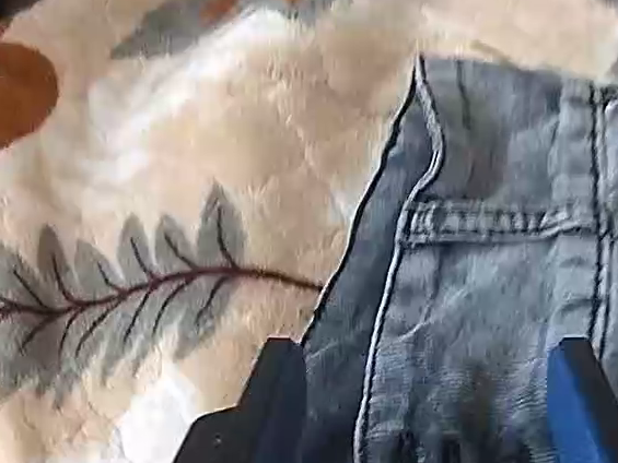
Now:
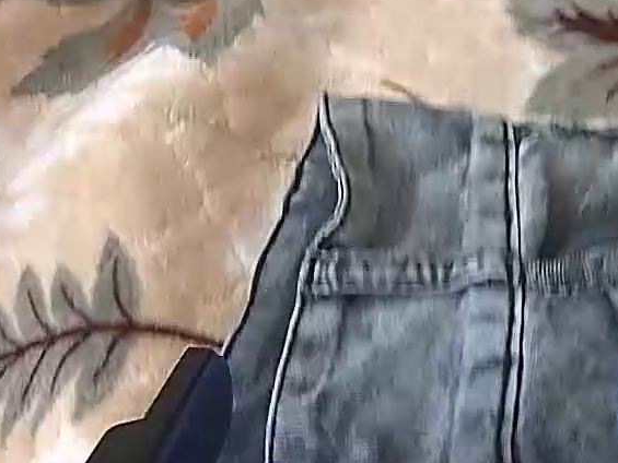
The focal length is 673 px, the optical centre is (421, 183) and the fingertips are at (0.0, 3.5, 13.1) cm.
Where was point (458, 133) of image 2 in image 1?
[548, 94]
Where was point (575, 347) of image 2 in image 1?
out of view
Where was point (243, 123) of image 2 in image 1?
[342, 83]
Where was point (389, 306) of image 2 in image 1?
[483, 252]
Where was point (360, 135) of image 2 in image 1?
[454, 94]
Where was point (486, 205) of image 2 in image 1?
[574, 161]
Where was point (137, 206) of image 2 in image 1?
[241, 160]
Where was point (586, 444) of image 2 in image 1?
out of view
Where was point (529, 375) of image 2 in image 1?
[616, 314]
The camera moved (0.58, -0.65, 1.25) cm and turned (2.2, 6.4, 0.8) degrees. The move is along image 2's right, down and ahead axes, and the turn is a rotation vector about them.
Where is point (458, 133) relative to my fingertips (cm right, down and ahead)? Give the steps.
Same point in image 1: (548, 94)
Lens distortion: too large to triangulate
Estimated depth: about 23.4 cm
Right of the camera = (x - centre x) * depth / focal length = (458 - 421) * 23.4 / 673 = 1.3 cm
Down from the camera = (y - centre y) * depth / focal length = (133 - 183) * 23.4 / 673 = -1.7 cm
From the fingertips = (right, down, depth) - fingertips = (1.3, -1.7, 23.4) - (0.0, 3.5, 13.1) = (1.3, -5.2, 10.3) cm
Is that point where the fingertips would close? no
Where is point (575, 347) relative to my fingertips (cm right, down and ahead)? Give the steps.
Same point in image 1: out of view, so can't triangulate
Estimated depth: about 17.1 cm
Right of the camera: about 4.1 cm
Down from the camera: about 4.3 cm
From the fingertips = (right, down, depth) - fingertips = (4.1, 4.3, 17.1) - (0.0, 3.5, 13.1) = (4.1, 0.8, 4.0) cm
Is that point where the fingertips would close? no
